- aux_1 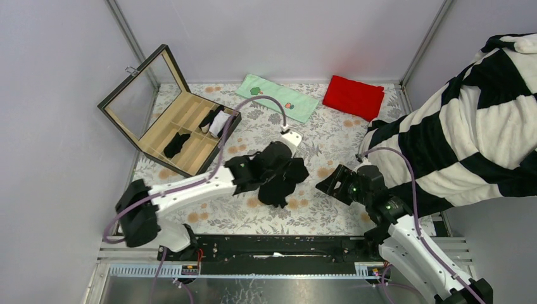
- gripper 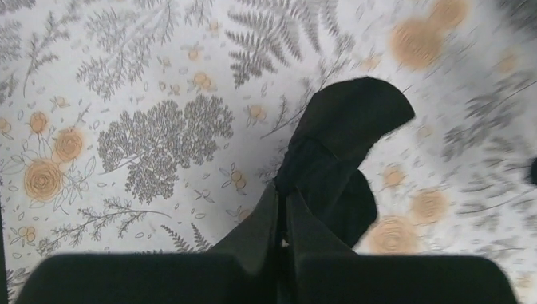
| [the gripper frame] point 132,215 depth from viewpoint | 12.6 inches |
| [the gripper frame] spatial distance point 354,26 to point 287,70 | 2.8 inches |
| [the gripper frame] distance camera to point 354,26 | 11.8 inches |
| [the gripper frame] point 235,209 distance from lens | 12.1 inches |
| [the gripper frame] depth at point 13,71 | 13.6 inches |
